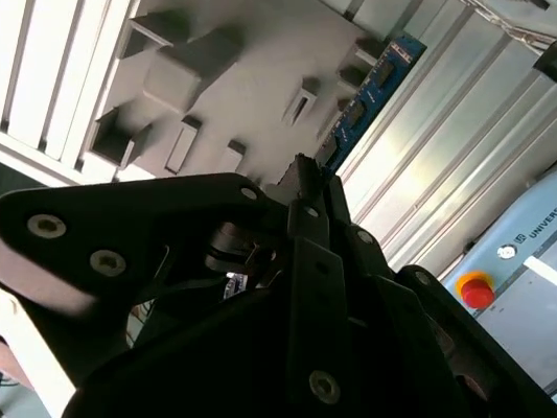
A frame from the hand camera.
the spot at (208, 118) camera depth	38.2 cm
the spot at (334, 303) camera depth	8.6 cm
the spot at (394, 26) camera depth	33.5 cm
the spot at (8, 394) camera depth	181.1 cm
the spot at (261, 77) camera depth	36.0 cm
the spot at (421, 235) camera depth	42.9 cm
